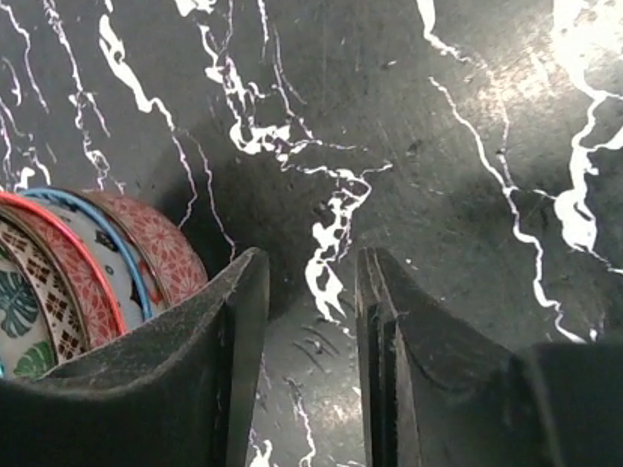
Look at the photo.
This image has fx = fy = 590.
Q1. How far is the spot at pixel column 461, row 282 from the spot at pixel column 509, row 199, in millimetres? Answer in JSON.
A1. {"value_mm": 37}

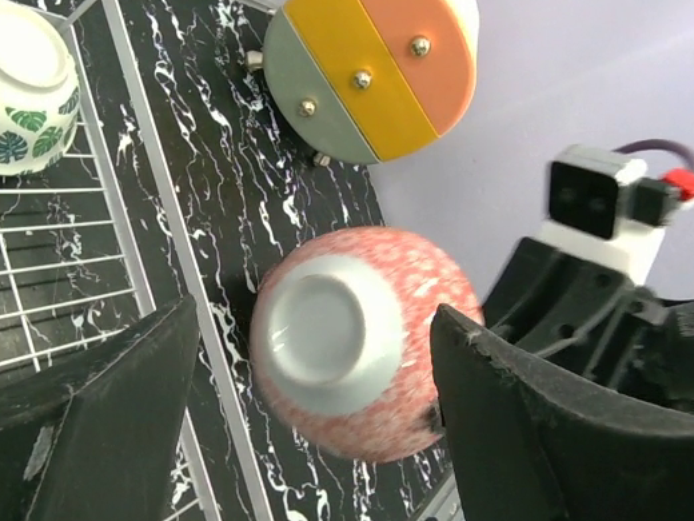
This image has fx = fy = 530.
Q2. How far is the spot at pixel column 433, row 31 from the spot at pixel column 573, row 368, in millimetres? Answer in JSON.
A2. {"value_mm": 411}

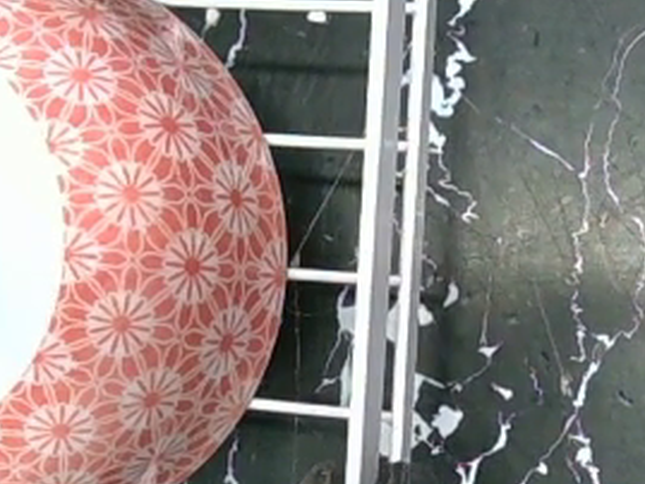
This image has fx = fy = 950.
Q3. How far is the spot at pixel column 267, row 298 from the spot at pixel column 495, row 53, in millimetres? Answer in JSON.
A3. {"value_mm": 91}

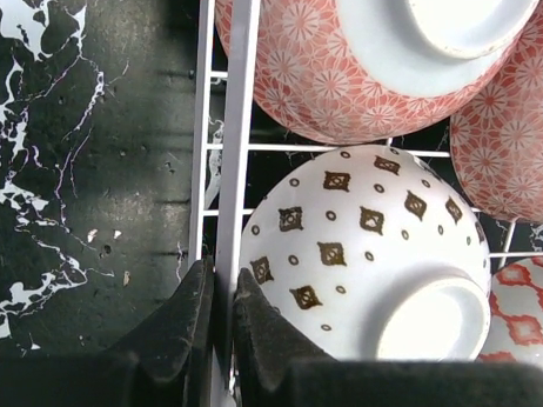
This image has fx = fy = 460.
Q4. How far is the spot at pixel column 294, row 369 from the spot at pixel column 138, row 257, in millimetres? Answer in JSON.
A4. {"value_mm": 202}

